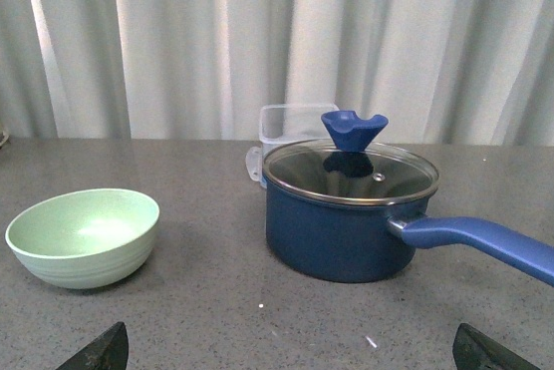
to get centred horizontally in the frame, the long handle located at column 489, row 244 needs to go left.
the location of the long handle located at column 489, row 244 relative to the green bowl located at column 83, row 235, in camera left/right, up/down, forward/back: 34cm to the right, 1cm down and 16cm back
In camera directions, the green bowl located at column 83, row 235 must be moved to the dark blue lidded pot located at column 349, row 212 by 26cm to the right, 2cm up and 9cm back.
